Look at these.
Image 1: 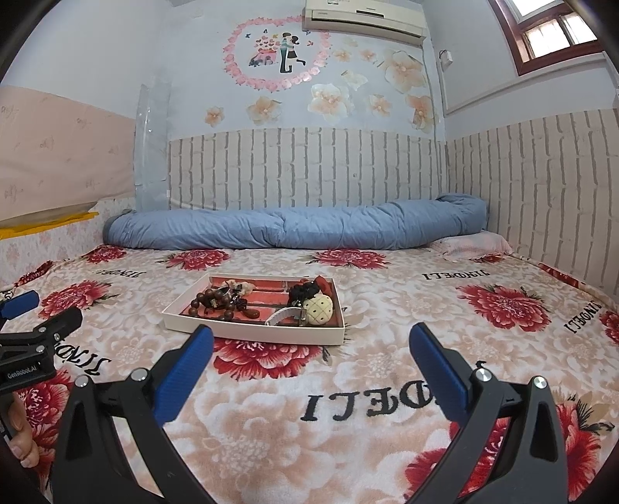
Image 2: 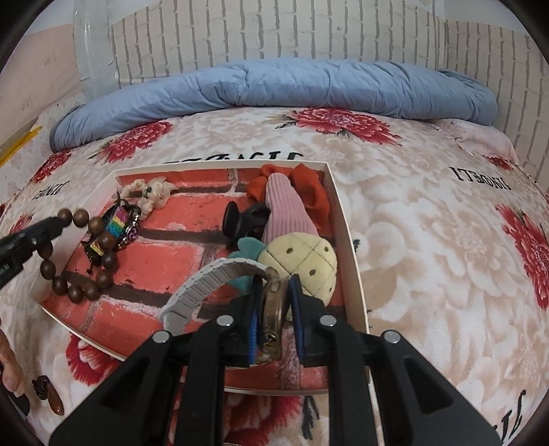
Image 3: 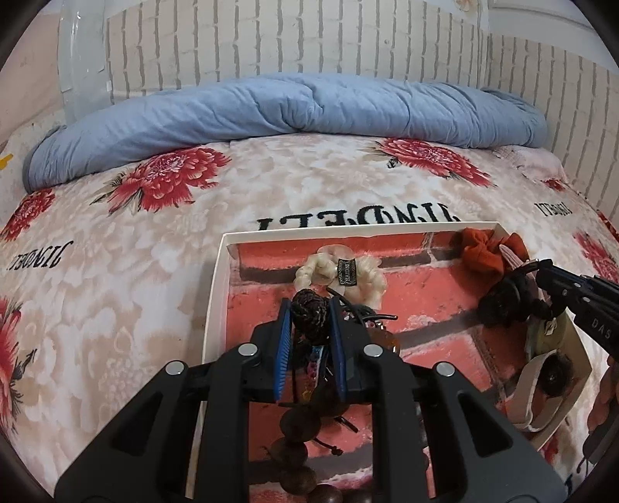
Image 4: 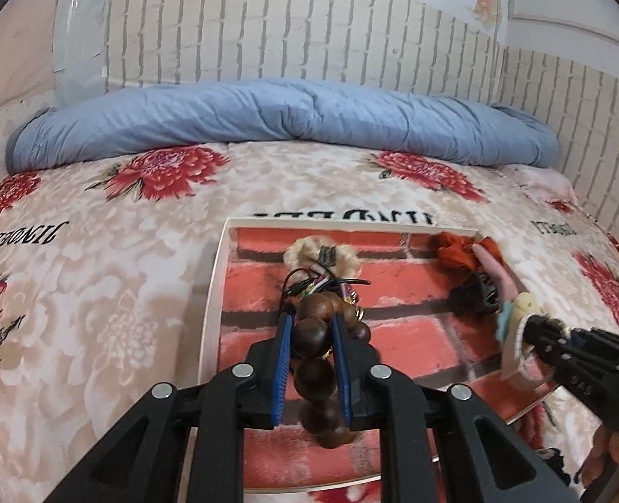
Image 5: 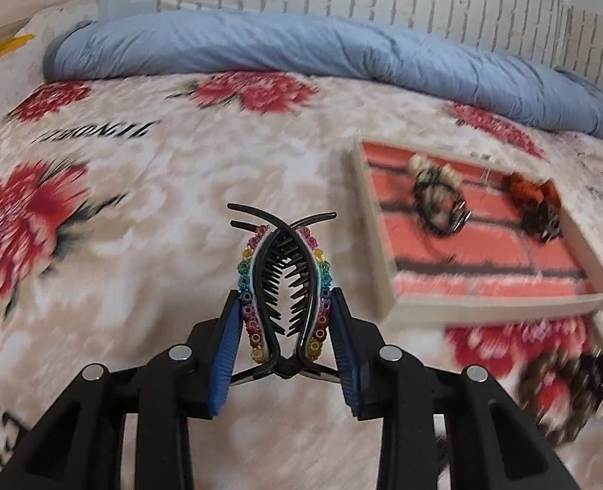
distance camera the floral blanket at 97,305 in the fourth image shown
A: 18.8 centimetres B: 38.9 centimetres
A

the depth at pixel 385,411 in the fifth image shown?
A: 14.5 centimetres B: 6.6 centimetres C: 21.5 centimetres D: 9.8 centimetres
B

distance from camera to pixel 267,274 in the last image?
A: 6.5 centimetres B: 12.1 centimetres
B

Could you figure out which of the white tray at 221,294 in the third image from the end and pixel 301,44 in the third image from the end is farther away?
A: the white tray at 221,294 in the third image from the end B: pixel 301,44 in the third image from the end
B

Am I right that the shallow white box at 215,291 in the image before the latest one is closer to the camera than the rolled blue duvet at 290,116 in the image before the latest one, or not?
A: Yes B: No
A

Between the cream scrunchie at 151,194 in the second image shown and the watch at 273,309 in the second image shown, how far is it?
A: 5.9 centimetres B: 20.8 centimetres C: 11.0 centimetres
B

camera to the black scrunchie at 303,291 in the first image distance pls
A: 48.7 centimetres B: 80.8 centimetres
A

